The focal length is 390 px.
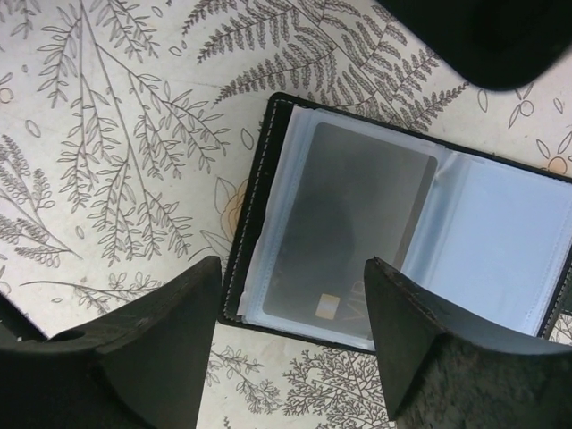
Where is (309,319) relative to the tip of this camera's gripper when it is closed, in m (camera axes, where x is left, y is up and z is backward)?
(-0.009, -0.028, -0.029)

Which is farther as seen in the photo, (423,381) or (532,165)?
(532,165)

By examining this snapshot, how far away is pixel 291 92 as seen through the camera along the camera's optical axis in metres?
0.17

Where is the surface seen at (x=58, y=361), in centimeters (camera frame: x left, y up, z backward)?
(2.8, -1.8, -4.8)

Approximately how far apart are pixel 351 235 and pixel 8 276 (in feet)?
0.51

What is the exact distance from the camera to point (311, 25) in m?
0.16

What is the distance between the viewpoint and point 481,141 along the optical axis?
172mm

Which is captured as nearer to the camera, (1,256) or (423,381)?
(423,381)

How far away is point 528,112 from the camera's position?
0.560ft

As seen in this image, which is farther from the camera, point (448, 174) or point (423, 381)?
point (448, 174)

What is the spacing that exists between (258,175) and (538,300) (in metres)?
0.15

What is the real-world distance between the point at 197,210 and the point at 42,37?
0.306 ft

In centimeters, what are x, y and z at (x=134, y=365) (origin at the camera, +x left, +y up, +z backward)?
(2.7, -2.7, -7.0)

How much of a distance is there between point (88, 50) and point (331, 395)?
0.19 m

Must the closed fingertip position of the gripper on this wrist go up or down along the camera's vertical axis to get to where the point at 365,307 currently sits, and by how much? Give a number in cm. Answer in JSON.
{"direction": "down", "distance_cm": 2.3}

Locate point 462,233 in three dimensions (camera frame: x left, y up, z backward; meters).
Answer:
(-0.082, -0.009, -0.177)

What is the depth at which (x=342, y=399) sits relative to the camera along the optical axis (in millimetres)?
188

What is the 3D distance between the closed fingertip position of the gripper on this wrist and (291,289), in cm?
3.1

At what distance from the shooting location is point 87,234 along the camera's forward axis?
17.1 centimetres

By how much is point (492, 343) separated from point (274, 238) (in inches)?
4.56

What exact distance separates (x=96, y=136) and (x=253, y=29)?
80 mm

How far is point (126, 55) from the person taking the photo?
16.1cm

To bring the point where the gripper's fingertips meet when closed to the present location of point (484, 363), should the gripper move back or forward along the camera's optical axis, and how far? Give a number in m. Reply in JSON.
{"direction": "back", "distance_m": 0.095}

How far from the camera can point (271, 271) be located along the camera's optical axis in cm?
17.5

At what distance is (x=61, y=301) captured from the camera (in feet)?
0.57
